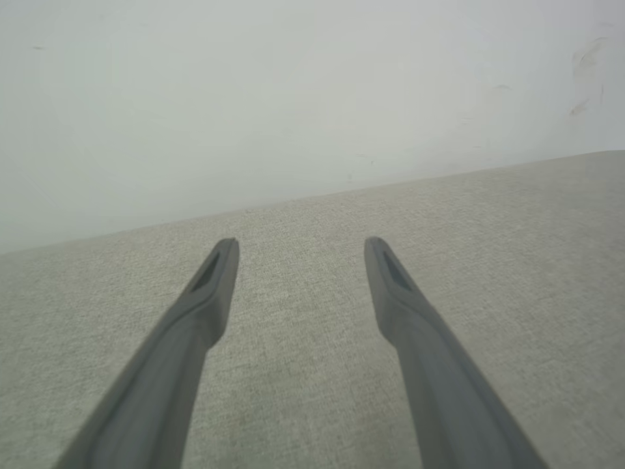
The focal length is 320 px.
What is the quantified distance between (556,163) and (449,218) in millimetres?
254

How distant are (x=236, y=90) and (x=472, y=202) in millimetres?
317

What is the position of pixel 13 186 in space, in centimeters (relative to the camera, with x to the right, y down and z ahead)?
(-38.1, -6.1, 39.1)

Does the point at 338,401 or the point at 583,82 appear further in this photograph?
the point at 583,82

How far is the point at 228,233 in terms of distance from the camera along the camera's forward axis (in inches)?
11.12

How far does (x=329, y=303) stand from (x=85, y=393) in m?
0.131

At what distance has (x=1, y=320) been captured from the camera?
19.7cm

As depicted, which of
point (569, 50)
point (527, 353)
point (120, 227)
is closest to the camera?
point (527, 353)

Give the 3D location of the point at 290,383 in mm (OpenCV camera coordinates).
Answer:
(-10, 70, 151)

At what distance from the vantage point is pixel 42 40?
0.329 metres

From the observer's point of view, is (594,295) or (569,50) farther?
(569,50)

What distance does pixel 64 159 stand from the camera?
0.392 m

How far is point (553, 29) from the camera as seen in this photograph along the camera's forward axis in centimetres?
49.3

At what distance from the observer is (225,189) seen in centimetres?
47.0

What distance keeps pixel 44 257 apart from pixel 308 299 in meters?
0.240

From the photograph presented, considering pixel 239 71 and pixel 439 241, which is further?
pixel 239 71

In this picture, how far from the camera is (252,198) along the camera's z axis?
1.606 ft

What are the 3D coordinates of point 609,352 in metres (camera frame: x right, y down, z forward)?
(0.151, 0.060, 0.155)

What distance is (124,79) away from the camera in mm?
369

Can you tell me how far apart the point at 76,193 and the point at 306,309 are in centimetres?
39.5

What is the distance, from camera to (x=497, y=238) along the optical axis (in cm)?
24.4

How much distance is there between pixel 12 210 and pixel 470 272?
536 millimetres

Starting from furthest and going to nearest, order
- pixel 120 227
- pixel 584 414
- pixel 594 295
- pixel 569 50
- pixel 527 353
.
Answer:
1. pixel 569 50
2. pixel 120 227
3. pixel 594 295
4. pixel 527 353
5. pixel 584 414
